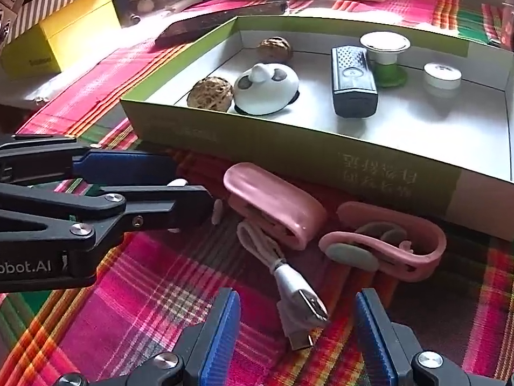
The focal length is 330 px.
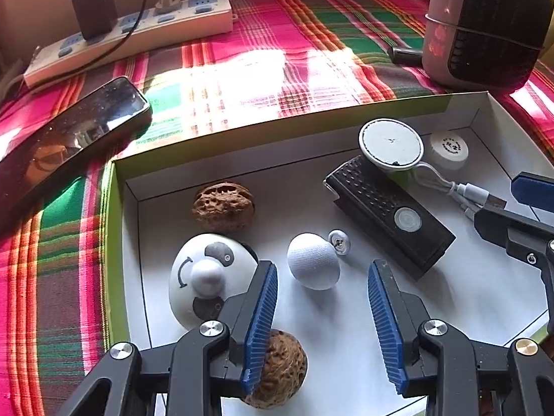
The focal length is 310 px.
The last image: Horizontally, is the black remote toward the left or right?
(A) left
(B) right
B

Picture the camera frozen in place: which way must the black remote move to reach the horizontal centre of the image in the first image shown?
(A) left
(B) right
A

